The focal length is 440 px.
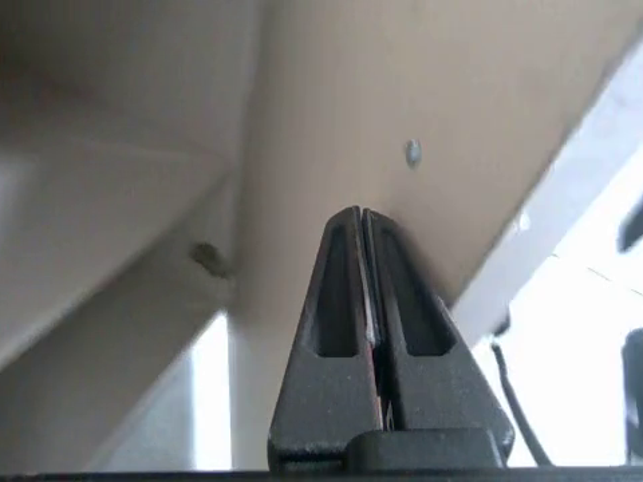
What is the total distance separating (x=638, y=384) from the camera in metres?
0.363

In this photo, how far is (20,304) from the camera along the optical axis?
343mm

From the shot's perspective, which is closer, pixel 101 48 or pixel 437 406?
pixel 437 406

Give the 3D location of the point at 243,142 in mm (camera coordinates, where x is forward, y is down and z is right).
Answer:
(507, -113, -90)

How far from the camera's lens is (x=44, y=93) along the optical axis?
532 millimetres

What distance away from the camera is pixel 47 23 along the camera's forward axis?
19.76 inches

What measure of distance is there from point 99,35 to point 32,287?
29.7 cm

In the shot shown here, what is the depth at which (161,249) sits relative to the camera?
67.0cm

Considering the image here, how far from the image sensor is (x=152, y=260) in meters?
0.693

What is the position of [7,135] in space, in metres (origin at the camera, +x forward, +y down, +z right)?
(0.465, -0.111, -0.332)

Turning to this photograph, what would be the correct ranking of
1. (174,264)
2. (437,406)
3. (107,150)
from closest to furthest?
(437,406) → (107,150) → (174,264)

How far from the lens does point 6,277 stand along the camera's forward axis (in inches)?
13.97

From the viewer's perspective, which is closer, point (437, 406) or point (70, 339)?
point (437, 406)

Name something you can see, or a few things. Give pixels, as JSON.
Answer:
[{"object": "door", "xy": [478, 121]}]

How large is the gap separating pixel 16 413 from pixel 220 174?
368 mm

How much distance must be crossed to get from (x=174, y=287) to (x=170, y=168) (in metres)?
0.260

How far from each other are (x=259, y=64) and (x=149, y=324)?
410 millimetres

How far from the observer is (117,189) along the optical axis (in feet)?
1.494
